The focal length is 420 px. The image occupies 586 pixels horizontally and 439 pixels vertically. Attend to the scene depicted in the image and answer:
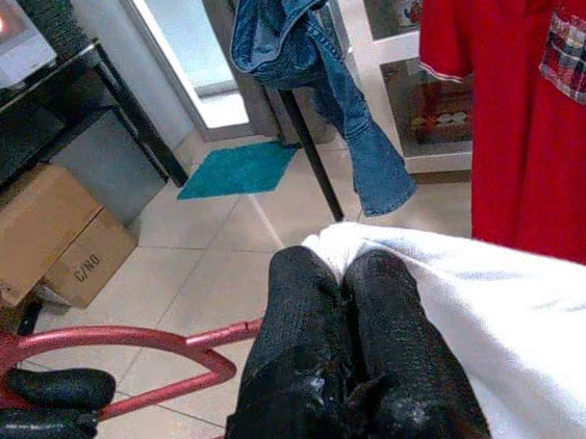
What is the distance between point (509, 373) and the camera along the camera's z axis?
0.097 metres

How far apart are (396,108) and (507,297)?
1097 millimetres

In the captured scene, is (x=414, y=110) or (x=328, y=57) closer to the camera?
(x=328, y=57)

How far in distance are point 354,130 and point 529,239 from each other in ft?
1.146

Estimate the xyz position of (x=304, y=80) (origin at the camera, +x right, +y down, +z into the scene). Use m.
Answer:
(0.016, -0.186, 0.564)

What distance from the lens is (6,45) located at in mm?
1366

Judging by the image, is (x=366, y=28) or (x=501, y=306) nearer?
(x=501, y=306)

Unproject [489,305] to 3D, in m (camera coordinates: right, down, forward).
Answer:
(0.045, 0.020, 0.095)

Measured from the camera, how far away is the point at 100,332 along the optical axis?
0.150 m

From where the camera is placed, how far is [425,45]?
682 millimetres

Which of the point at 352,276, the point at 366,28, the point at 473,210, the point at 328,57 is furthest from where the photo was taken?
the point at 366,28

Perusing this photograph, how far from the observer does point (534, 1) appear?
0.477 meters

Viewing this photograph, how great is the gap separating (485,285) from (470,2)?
58.2 cm

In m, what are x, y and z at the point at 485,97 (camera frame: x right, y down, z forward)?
(0.279, -0.177, 0.602)

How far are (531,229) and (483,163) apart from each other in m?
0.125

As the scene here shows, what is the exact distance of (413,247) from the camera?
10.4 centimetres

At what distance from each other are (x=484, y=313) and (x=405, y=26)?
1.086 m

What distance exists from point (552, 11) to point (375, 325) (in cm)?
54.2

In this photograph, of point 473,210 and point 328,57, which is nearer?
point 328,57

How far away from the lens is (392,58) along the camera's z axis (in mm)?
1003

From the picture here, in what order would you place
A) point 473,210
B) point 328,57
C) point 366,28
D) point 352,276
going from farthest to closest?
point 366,28
point 473,210
point 328,57
point 352,276

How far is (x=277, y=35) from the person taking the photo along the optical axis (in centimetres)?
64.5

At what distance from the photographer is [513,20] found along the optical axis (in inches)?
19.98
